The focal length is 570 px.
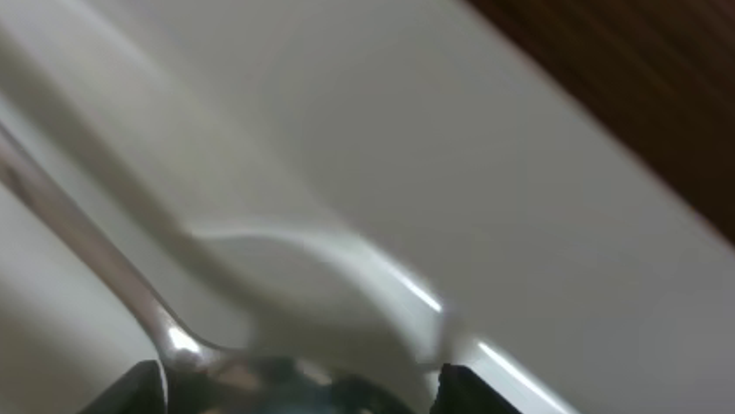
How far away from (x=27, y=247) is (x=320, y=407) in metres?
0.061

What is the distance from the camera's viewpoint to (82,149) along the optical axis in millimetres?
94

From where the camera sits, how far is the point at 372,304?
3.94 inches

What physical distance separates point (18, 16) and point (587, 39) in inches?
3.80

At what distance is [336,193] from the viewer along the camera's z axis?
3.80 inches

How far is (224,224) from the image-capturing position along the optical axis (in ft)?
0.315

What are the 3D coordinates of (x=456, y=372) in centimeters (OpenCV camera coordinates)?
(1.3, 2.6, 9.1)

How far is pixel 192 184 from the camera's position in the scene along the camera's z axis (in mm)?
95

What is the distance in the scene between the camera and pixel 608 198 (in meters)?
0.103

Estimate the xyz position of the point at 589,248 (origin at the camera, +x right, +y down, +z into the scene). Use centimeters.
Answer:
(3.8, 0.7, 10.4)

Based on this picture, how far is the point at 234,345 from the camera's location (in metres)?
0.100

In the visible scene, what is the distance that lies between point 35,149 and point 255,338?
0.052m

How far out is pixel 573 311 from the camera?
0.348 feet

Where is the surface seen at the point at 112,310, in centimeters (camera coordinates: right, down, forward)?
(-4.6, 1.9, 9.8)

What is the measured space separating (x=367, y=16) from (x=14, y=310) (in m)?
0.084

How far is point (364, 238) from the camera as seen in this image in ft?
0.322

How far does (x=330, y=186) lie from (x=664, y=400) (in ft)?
0.240

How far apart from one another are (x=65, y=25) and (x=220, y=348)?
0.063 metres
